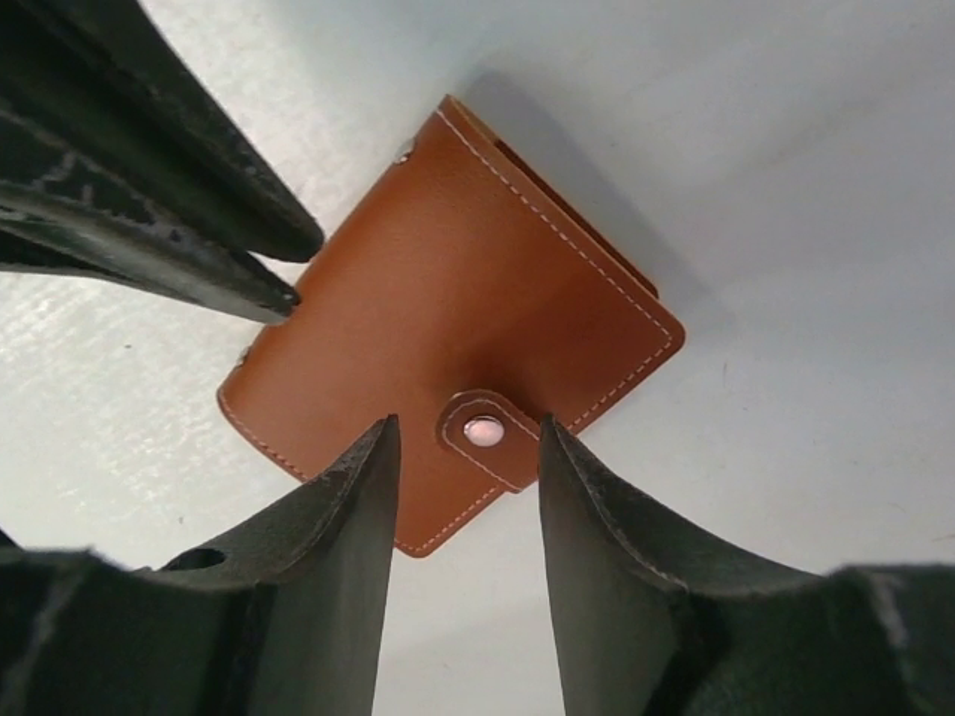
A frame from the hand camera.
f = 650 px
> My fingers vs the reddish-brown stitched leather card holder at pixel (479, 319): how far apart, left to right?
right: 3 mm
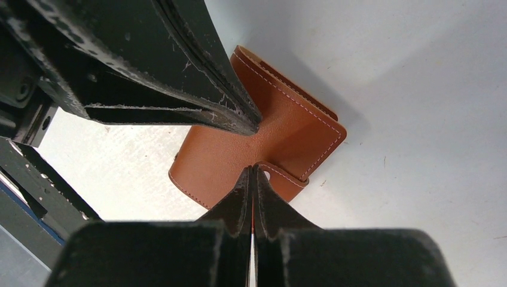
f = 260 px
> My fingers vs the wallet: how far apart, left to right?
right: 27 mm
